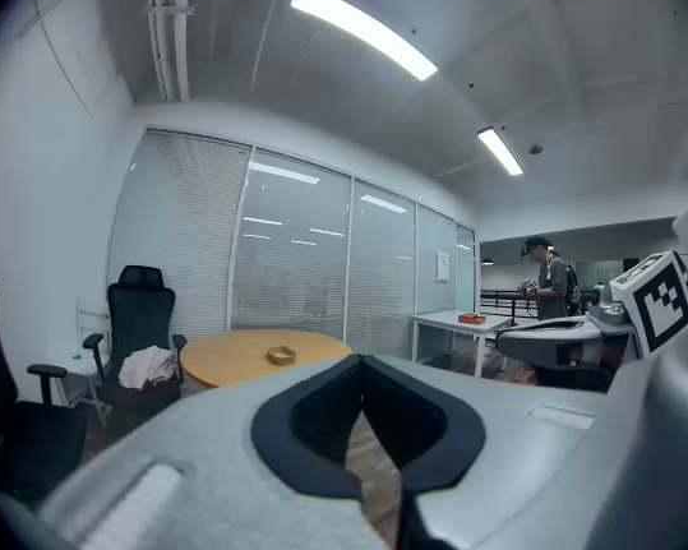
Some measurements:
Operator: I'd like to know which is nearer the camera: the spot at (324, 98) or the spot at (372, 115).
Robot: the spot at (324, 98)
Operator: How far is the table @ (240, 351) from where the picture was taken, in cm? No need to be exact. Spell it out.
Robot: one hundred centimetres
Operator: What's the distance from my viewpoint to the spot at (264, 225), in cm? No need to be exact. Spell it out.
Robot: one hundred sixty-six centimetres
